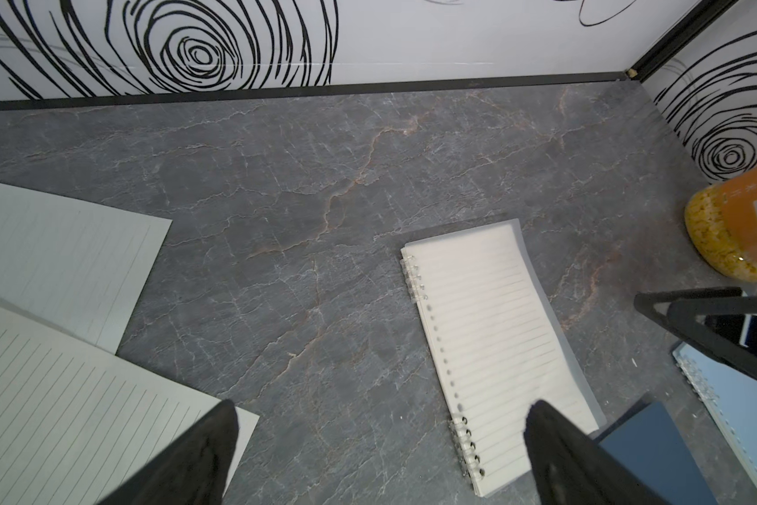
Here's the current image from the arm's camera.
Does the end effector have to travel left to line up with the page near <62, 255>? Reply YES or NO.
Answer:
YES
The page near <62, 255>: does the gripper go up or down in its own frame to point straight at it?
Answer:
down
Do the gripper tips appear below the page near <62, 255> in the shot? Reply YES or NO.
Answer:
YES
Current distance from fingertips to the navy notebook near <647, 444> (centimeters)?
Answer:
36.4
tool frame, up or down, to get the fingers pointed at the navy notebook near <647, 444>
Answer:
down
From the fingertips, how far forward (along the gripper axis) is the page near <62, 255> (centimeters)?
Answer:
14.6
